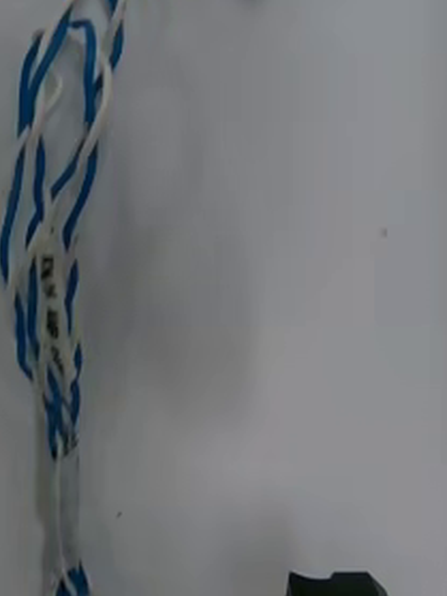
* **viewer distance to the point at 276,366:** 12.6 cm.
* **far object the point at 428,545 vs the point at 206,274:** The point at 428,545.
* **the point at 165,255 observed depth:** 11.6 cm.
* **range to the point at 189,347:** 12.3 cm.
